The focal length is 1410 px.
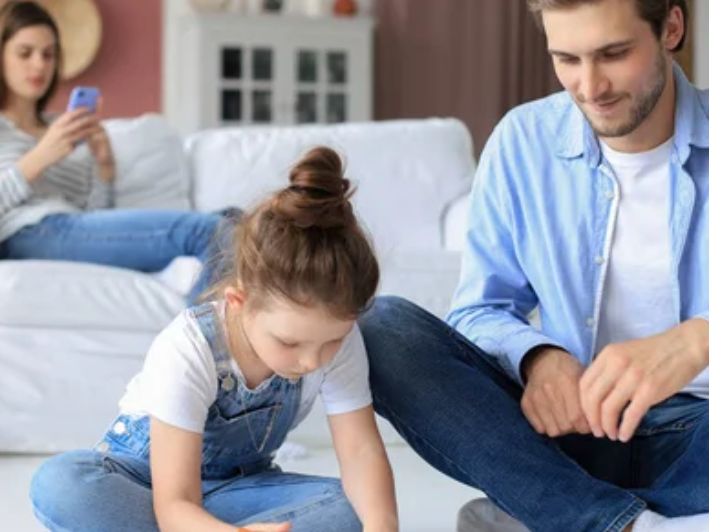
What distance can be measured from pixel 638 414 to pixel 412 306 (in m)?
0.38

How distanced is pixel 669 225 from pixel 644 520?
36cm

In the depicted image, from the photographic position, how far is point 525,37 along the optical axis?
6.78 meters

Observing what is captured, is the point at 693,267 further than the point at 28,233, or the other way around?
the point at 28,233

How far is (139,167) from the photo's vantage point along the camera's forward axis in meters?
3.68

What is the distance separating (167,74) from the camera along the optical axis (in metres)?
6.36

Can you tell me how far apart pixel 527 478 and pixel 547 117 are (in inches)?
18.8

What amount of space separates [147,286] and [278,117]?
3328mm

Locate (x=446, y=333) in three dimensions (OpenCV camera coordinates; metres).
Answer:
(0.11, 0.08, 1.73)

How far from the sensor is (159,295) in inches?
119

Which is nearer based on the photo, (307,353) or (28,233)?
(307,353)

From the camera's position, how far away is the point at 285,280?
58.2 inches

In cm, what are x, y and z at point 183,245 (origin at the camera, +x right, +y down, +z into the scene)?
(-38, -5, 317)

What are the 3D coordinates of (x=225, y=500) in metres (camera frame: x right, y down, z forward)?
(-0.16, 0.29, 1.74)

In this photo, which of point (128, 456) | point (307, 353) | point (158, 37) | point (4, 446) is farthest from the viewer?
point (158, 37)

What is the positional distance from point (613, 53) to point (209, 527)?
2.35 ft

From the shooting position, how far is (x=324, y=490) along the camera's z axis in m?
1.71

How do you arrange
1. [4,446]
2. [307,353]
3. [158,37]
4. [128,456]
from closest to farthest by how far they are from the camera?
1. [307,353]
2. [128,456]
3. [4,446]
4. [158,37]

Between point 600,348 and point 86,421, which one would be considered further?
point 86,421

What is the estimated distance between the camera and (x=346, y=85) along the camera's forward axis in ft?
20.9

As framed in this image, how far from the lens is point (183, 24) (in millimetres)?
6298

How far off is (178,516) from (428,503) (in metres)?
0.80

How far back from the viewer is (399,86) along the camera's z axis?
6645mm
